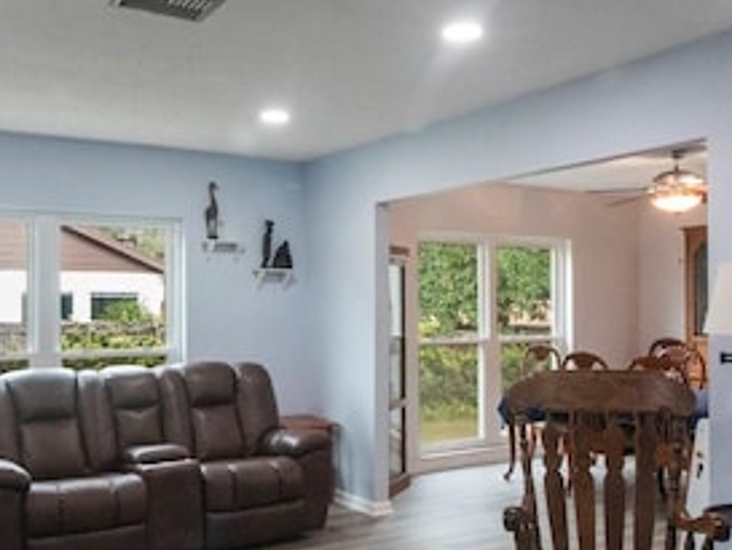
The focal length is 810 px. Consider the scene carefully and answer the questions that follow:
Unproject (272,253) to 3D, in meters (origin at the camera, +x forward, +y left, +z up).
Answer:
(6.02, 0.71, 0.15)

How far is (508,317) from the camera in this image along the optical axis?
7.67 metres

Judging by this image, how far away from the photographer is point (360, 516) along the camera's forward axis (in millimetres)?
5409

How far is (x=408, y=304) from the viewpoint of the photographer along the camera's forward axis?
6634 millimetres

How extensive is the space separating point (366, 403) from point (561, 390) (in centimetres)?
271

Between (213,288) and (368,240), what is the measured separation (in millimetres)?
1186

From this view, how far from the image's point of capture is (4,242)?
5.13 metres

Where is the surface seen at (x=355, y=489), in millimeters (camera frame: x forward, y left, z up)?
(5636, 88, -1515)

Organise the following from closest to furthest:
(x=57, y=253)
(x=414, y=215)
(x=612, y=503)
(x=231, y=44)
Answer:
(x=612, y=503) → (x=231, y=44) → (x=57, y=253) → (x=414, y=215)

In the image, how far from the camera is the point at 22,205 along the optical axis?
5.08m

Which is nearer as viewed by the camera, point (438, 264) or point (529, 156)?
point (529, 156)

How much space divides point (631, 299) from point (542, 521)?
11.9 ft

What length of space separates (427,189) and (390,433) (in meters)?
1.88

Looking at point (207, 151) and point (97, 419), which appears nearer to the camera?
point (97, 419)

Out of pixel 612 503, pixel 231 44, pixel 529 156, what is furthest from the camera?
pixel 529 156

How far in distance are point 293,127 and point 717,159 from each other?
251 cm

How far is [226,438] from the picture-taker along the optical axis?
5022 mm

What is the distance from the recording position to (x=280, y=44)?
347cm

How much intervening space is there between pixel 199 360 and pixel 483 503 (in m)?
2.27

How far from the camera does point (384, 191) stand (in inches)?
212

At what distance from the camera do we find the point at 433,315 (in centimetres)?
727

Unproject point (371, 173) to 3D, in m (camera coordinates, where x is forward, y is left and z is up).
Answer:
(5.53, -0.02, 0.68)

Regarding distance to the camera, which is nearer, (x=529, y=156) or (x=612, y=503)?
(x=612, y=503)
